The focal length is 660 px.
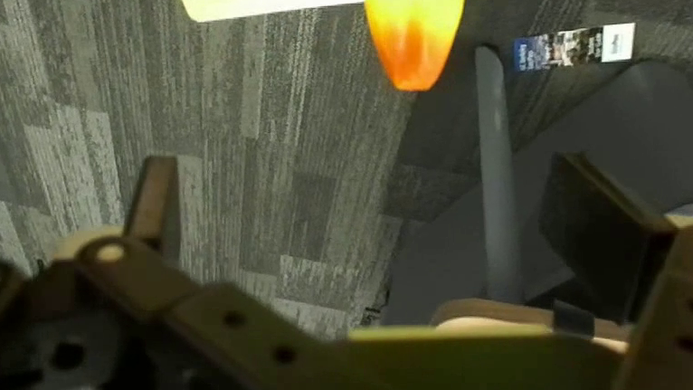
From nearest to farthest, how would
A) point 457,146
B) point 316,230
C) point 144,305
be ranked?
point 144,305 < point 457,146 < point 316,230

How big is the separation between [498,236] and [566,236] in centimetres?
92.1

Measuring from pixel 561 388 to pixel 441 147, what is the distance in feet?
5.164

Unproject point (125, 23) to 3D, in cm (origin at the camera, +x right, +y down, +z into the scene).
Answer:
(-49.6, -38.6, 142.7)

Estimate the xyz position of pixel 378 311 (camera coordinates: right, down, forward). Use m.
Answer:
(0.102, 0.391, 2.281)

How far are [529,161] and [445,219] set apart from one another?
0.309m

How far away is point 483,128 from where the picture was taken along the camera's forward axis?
4.040ft

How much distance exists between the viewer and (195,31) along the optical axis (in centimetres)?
142.8

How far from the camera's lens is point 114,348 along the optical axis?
10.6 cm

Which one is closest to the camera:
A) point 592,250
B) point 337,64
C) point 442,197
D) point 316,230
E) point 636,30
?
point 592,250

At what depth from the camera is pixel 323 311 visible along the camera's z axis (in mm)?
2332

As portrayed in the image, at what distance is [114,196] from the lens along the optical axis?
6.401 feet

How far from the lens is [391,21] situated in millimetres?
202

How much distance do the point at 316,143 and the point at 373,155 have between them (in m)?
0.147

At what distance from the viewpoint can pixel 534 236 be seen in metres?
1.386

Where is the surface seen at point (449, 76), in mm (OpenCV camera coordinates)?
(220, -259, 1473)

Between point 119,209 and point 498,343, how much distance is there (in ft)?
6.676

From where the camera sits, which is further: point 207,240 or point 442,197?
point 207,240

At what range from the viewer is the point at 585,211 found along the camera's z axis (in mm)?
150

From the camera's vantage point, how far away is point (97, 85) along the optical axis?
1.588 m

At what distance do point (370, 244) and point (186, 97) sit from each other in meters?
0.722

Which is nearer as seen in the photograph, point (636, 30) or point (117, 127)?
point (636, 30)
